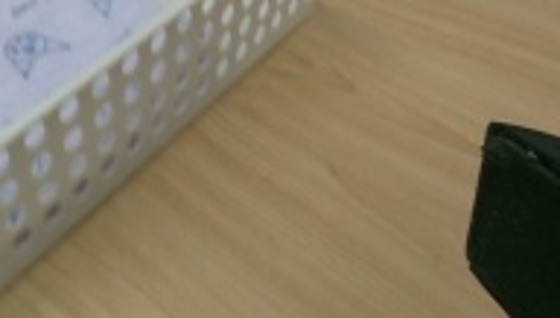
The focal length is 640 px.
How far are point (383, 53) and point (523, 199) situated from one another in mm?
252

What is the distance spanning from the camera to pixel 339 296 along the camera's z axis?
24.5 centimetres

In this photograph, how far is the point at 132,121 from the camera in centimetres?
23.9

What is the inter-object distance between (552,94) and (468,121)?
4.9cm

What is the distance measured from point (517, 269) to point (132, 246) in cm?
17.9

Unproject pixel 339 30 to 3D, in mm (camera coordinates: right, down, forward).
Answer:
(31, -69, 345)

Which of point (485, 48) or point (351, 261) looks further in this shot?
point (485, 48)

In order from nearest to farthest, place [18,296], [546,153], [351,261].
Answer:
[546,153] < [18,296] < [351,261]

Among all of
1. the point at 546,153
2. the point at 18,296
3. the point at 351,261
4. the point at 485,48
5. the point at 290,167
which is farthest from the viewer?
the point at 485,48

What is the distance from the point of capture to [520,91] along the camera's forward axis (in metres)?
0.328

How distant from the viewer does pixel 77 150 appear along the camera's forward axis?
0.707ft

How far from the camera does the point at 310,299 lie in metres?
0.243

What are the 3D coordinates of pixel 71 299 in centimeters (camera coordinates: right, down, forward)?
(-7.8, 5.2, 23.0)

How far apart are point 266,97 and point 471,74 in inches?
4.10

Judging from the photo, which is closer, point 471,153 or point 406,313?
point 406,313

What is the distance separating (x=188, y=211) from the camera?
10.27 inches

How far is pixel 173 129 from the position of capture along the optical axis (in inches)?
10.76

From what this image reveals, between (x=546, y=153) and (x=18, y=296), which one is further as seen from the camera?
(x=18, y=296)

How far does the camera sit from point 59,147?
0.204 metres

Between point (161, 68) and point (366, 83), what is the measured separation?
0.398 feet

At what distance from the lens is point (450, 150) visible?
29.8 centimetres

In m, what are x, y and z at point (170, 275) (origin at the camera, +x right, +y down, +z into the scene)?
(-0.042, 0.044, 0.241)

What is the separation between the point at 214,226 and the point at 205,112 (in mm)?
62
